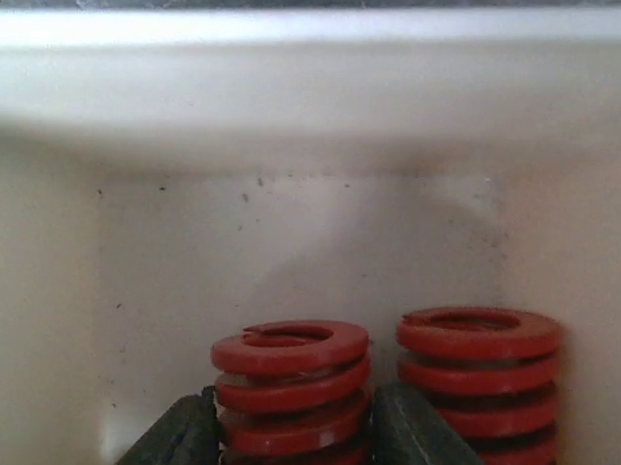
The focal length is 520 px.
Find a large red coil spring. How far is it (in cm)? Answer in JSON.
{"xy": [292, 390], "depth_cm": 8.0}
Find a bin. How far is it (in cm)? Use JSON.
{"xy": [102, 192], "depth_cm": 10.8}
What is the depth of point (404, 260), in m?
0.11
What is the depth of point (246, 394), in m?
0.08
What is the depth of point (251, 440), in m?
0.08
